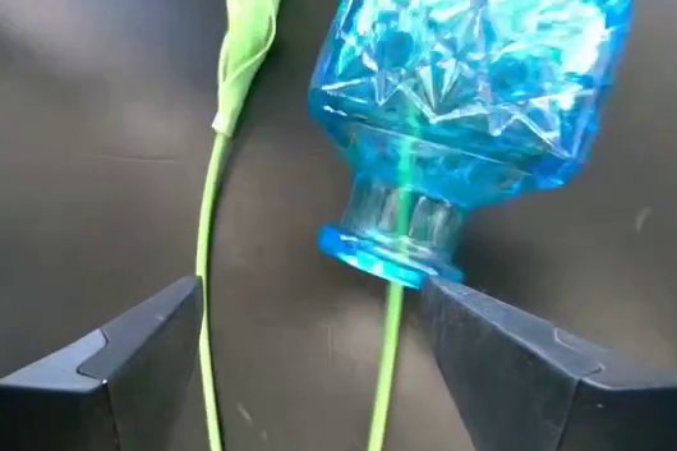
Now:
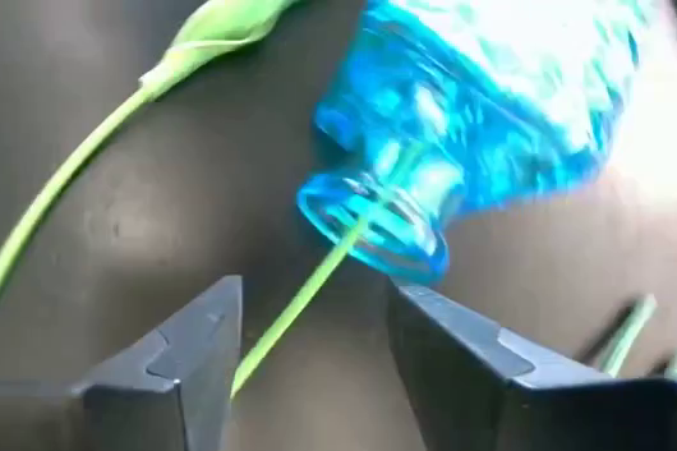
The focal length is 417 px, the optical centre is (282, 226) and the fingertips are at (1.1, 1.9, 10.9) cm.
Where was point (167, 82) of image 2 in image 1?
[231, 121]
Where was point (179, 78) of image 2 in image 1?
[237, 113]
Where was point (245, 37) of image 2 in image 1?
[266, 43]
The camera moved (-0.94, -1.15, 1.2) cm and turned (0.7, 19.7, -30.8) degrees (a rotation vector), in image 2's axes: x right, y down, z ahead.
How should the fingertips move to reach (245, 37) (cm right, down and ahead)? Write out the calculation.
Match in image 1: (266, 43)
Lens distortion: small
With the camera's turn undone = (266, 43) rotated by (-0.7, -19.7, 30.8) degrees = (224, 23)
Parallax in x = 224 - 245 = -21 px
Pixels from centre = 224 - 282 = -58 px
Depth = (focal length × move right - pixels from centre × move ahead) / parallax = (417 × (-0.94) - (-58) × 1.2) / (-21) = (-391.98 - (-69.6)) / (-21) = -322.38 / (-21) = 15.4 cm
Right of the camera = (x - centre x) × depth / focal length = (245 - 282) × 15.4 / 417 = -1.4 cm
Down from the camera = (y - centre y) × depth / focal length = (37 - 226) × 15.4 / 417 = -7.0 cm
From the fingertips = (right, down, depth) - fingertips = (-1.4, -7.0, 15.4) - (1.1, 1.9, 10.9) = (-2.5, -8.9, 4.5) cm
Would closing now pinch that exact spot? no
